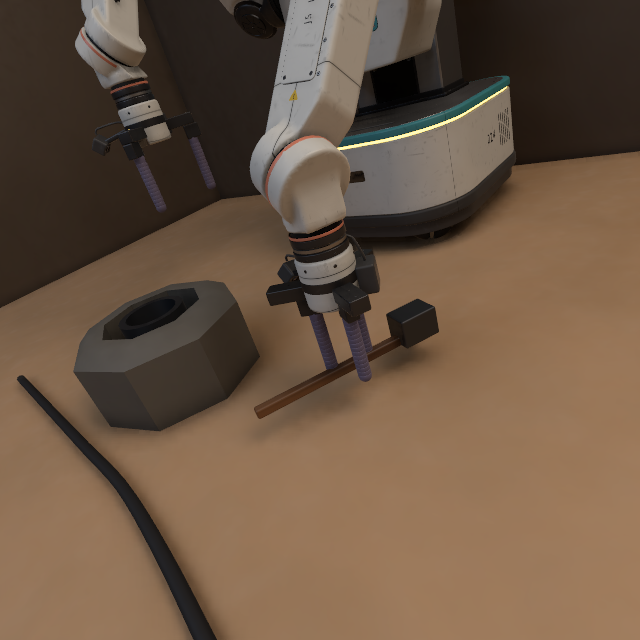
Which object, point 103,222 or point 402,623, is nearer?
point 402,623

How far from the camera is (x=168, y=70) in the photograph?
193.9 cm

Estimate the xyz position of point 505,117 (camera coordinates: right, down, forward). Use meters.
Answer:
(0.429, -0.468, 1.015)

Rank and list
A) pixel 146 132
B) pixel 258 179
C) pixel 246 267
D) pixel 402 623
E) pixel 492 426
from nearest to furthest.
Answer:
pixel 402 623 < pixel 258 179 < pixel 492 426 < pixel 146 132 < pixel 246 267

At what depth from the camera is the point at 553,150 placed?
121.8 cm

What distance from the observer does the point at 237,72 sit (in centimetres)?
173.4

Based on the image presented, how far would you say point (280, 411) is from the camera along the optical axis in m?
0.608

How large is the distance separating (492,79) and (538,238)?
46.8 centimetres

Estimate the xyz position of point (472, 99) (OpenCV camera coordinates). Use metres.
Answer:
(0.303, -0.438, 0.871)

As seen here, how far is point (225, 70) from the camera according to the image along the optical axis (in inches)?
69.49

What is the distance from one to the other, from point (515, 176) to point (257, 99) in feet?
3.504

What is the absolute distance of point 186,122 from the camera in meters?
0.764

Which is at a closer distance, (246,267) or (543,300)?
(543,300)

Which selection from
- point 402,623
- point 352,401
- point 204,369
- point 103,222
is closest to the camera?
point 402,623

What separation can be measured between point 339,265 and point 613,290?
0.434 m

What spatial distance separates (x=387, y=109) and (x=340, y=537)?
1.044 metres

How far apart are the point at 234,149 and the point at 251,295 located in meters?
1.226

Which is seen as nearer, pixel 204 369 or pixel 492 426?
pixel 492 426

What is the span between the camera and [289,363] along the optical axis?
2.323 feet

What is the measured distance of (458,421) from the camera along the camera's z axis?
501 millimetres

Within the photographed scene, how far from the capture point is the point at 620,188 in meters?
0.939

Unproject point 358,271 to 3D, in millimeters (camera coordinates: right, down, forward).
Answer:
(43, -54, 485)

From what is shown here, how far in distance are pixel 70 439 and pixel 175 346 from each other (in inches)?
9.75
